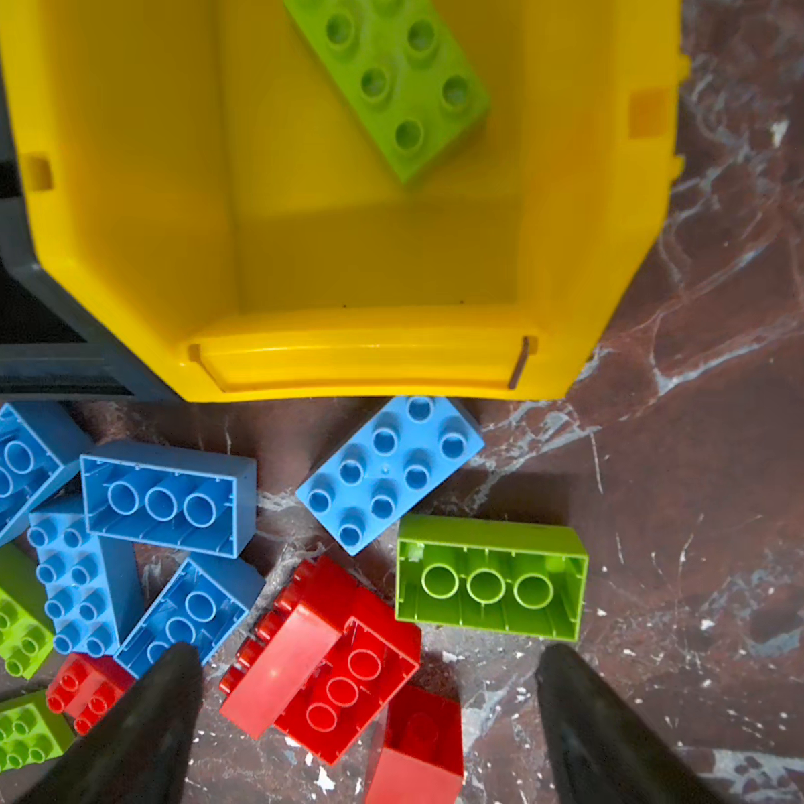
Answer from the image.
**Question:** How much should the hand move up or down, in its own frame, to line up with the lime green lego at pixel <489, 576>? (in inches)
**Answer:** Down: 1.6 inches

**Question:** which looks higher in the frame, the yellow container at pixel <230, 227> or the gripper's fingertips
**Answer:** The yellow container at pixel <230, 227>

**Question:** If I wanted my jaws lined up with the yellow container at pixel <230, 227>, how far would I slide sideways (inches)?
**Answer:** Left: 2.0 inches

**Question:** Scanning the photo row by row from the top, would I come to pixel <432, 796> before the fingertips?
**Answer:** No

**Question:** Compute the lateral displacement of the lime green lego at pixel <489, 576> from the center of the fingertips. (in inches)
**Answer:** Right: 1.8 inches

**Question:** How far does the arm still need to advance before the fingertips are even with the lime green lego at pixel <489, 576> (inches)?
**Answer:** Approximately 2.4 inches

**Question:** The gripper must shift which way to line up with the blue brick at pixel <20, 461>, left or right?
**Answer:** Left

